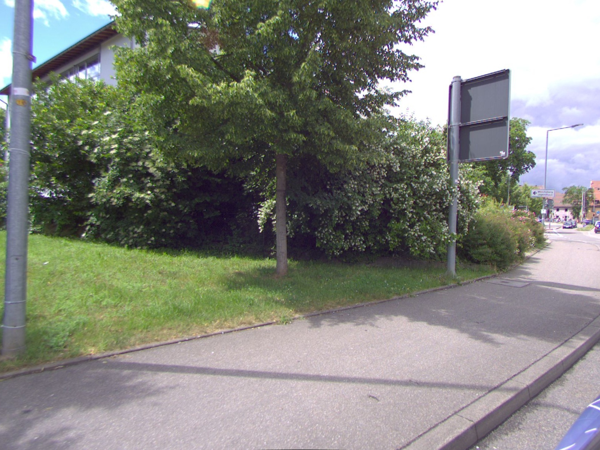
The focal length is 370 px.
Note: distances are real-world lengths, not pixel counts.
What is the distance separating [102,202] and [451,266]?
9.41 metres

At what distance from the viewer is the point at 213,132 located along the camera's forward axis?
686cm

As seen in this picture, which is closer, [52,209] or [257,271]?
[257,271]

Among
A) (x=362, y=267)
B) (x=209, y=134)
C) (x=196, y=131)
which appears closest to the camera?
(x=209, y=134)

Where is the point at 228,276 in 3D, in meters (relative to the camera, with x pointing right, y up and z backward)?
(-1.36, -0.95, -7.17)

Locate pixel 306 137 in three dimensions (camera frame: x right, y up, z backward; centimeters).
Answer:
(11, 146, -646)

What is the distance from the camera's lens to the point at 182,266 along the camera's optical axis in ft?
26.0

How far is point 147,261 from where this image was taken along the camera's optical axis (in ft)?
27.8

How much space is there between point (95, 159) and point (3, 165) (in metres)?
4.47

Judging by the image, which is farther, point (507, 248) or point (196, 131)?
point (507, 248)

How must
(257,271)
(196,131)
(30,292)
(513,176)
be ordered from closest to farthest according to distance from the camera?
(30,292) → (196,131) → (257,271) → (513,176)

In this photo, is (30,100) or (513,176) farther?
(513,176)

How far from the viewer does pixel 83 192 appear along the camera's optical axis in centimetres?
1225

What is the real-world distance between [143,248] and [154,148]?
15.2 feet

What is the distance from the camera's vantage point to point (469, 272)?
8.94m

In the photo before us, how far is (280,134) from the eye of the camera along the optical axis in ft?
19.2

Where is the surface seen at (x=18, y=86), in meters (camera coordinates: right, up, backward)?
(-2.45, 1.16, -3.24)

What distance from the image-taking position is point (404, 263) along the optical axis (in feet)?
34.3

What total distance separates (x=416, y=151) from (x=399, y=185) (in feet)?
3.82

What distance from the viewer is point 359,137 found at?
6.38m

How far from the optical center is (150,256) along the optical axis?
9.30 meters

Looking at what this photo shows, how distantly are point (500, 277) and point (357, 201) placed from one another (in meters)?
3.97

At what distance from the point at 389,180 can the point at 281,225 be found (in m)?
3.12
